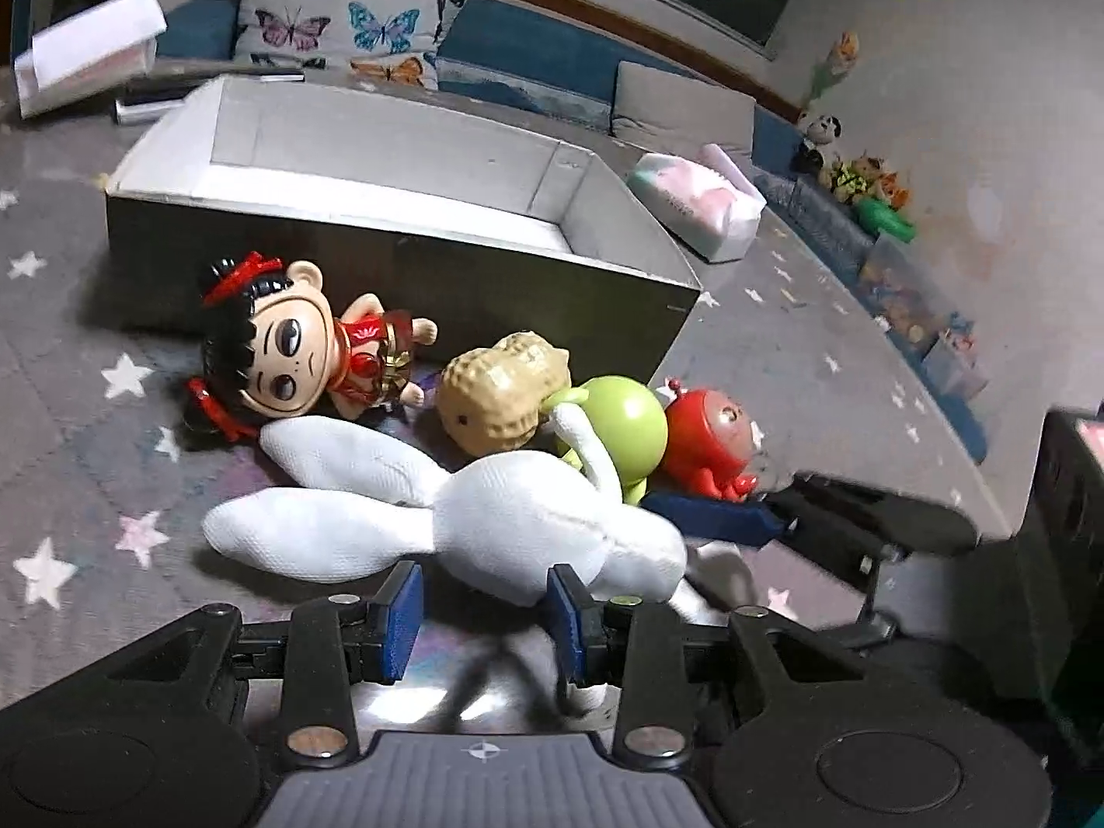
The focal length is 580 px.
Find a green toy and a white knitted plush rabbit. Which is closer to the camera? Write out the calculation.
Green toy: pixel (627, 418), depth ≈ 23.6 cm
White knitted plush rabbit: pixel (376, 502), depth ≈ 17.9 cm
Depths: 17.9 < 23.6
Closer: white knitted plush rabbit
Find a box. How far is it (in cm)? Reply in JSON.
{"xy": [588, 263], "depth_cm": 24.9}
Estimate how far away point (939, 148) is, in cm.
155.3
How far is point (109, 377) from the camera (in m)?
0.214
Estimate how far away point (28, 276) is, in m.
0.231
